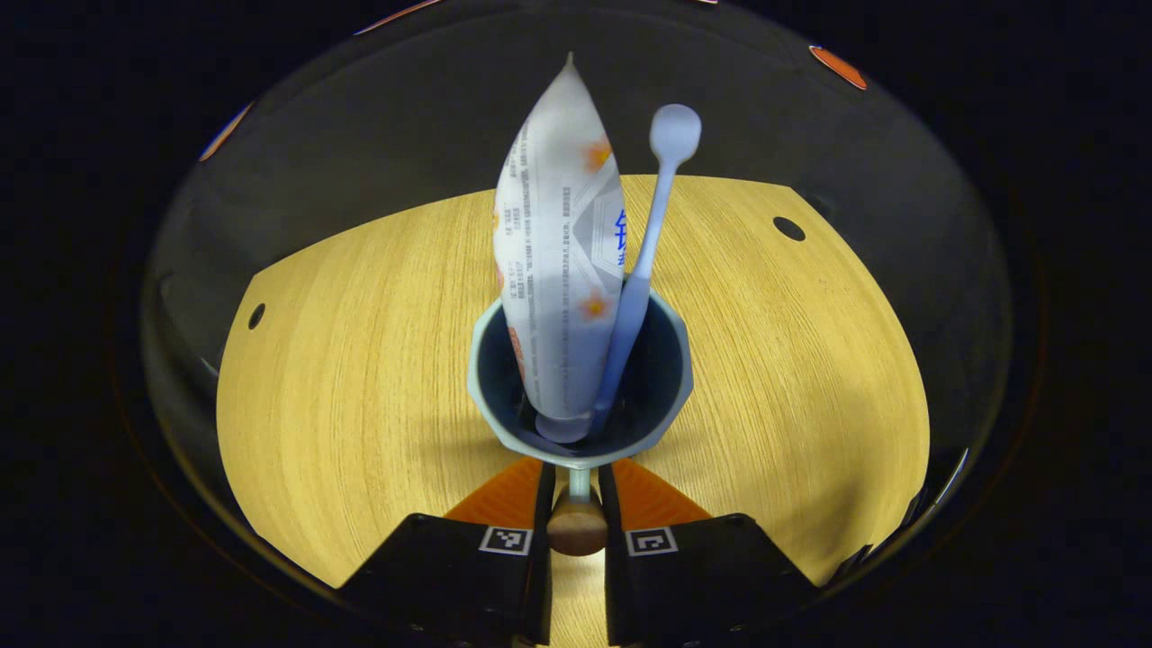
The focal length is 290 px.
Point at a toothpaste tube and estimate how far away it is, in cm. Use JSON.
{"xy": [558, 217], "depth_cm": 6.6}
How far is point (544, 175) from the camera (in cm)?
6.1
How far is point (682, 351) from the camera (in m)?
0.100
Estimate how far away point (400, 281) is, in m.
0.298
